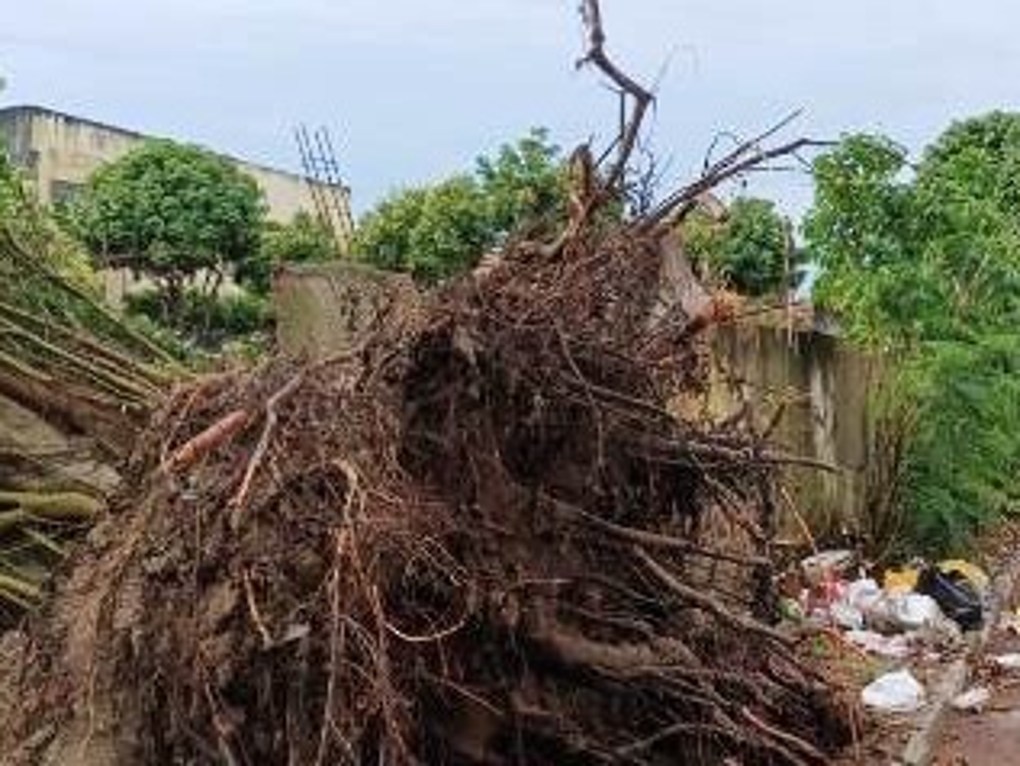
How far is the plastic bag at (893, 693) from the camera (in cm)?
993.8
